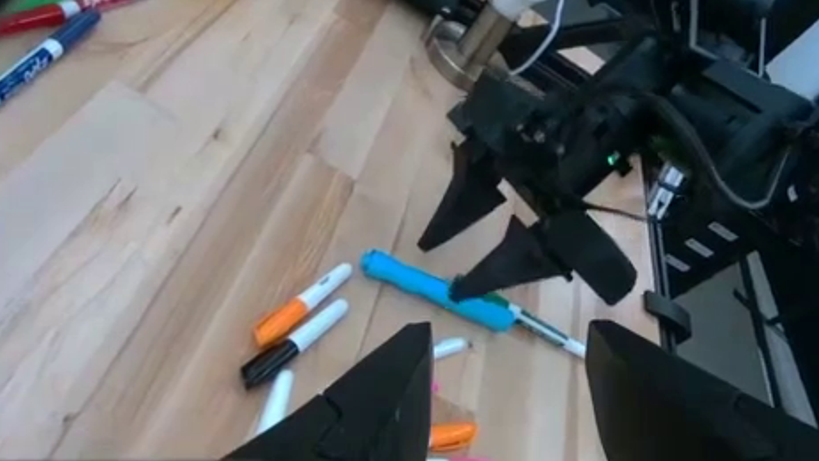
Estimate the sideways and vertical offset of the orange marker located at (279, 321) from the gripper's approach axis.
11.9 centimetres to the left / 10.0 centimetres down
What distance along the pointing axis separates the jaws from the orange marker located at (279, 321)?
20.6 centimetres
